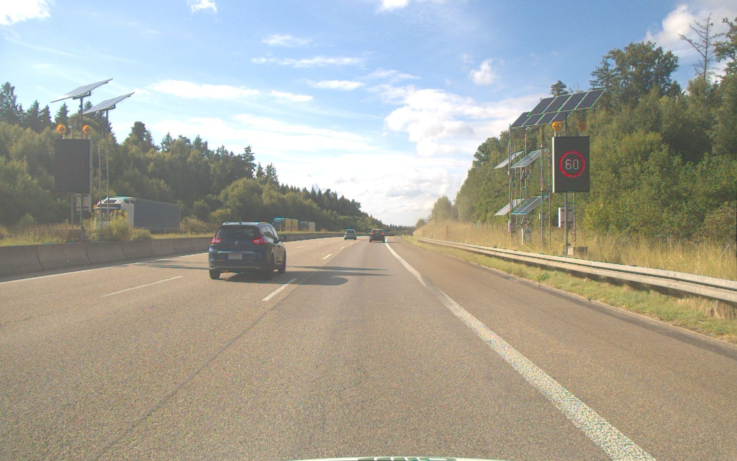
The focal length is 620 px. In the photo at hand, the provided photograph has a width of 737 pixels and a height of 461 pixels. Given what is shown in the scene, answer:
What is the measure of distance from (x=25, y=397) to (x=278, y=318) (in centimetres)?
541

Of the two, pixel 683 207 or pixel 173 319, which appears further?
pixel 683 207

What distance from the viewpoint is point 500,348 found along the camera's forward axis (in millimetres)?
8199

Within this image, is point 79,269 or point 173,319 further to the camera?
point 79,269

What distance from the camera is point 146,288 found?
1531cm

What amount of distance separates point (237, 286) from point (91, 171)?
11.9 m

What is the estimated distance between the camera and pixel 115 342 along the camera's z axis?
816cm

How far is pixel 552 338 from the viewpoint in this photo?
9043 mm

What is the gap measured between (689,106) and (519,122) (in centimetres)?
5354

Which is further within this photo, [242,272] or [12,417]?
[242,272]

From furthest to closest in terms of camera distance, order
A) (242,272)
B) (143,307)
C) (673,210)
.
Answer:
(673,210), (242,272), (143,307)

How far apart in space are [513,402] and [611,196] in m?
39.2

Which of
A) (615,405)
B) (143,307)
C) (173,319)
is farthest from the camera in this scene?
(143,307)

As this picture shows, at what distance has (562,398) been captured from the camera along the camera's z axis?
5.68 meters

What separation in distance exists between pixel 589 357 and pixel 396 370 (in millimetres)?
2599

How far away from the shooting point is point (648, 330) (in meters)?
10.5

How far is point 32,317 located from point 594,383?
9.04 meters

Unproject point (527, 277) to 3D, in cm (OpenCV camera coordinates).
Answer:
(495, 155, 2002)

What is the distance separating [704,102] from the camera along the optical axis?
69.4 metres

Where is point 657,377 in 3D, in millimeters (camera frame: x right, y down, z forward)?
(3035, 1535, 6648)

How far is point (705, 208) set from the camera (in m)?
35.2

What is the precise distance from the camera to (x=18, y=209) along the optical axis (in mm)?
77156

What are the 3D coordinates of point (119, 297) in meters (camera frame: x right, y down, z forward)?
(-5.53, 1.45, 13.42)
